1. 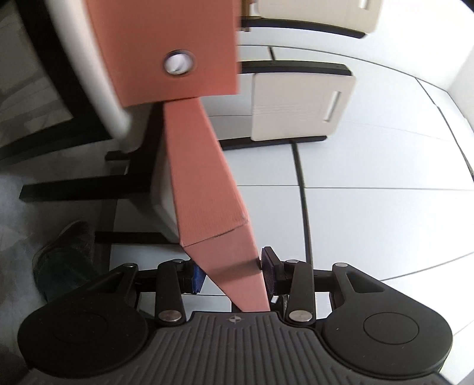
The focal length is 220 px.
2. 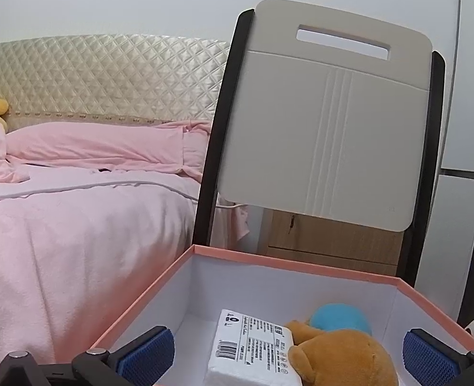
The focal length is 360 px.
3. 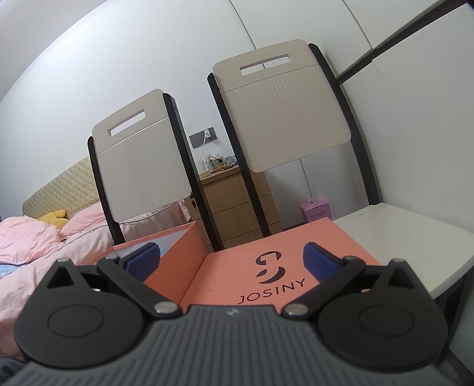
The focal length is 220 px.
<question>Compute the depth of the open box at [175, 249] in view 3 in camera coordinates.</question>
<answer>~15.3 inches</answer>
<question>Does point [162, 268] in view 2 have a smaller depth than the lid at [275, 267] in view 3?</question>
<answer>no</answer>
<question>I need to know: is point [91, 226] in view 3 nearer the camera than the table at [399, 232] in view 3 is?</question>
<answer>no</answer>
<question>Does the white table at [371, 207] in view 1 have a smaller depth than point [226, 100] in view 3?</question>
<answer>no</answer>
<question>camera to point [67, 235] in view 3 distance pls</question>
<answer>~39.6 inches</answer>
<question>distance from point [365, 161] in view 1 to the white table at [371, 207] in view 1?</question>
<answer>~8.3 inches</answer>
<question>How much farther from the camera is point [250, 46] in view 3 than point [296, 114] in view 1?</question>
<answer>27.7 inches</answer>
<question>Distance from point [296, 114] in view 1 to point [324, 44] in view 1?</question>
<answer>~39.4 inches</answer>
